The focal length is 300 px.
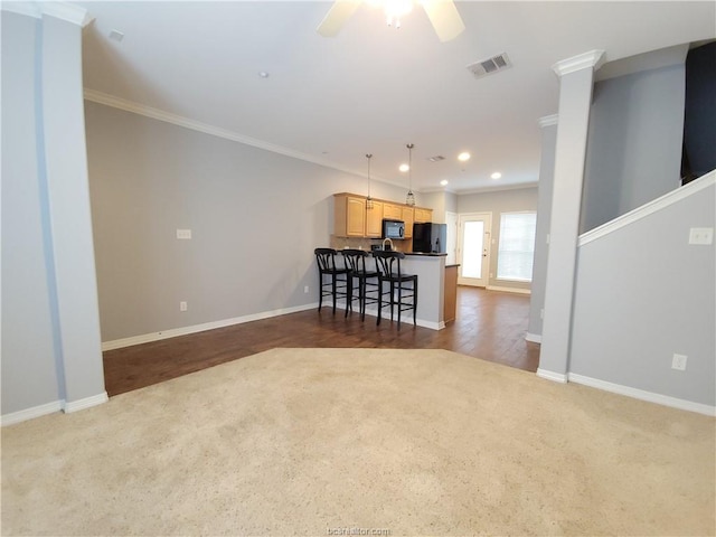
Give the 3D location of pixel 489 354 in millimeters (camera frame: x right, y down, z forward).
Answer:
(1430, 931, 3260)

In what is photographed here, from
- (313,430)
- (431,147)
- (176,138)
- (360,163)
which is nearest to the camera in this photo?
(313,430)

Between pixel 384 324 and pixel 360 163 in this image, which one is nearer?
pixel 384 324

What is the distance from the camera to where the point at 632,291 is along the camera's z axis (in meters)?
2.36

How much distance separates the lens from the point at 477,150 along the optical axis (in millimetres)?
4758

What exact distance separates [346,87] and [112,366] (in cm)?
346

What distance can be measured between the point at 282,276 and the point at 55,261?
2987mm

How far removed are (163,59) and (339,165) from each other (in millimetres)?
3413

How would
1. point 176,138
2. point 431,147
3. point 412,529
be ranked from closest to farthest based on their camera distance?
point 412,529, point 176,138, point 431,147

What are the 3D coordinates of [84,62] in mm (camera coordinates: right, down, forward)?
(-2312, -1745, 2533)

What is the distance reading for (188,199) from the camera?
3.78 m

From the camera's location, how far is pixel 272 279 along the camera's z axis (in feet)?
15.5

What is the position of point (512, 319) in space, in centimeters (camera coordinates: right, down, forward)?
(248, 81, 479)

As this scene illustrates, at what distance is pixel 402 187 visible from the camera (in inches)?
294

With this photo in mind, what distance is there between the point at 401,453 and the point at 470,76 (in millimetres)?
3032

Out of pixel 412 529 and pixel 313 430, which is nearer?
pixel 412 529

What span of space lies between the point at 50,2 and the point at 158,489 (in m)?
2.97

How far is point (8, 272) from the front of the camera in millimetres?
1910

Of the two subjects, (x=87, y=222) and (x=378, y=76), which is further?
(x=378, y=76)

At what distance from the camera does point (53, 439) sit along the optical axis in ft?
5.94

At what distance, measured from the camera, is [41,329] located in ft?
6.68

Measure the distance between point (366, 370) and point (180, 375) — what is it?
1.66 metres

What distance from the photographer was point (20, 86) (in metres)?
1.91
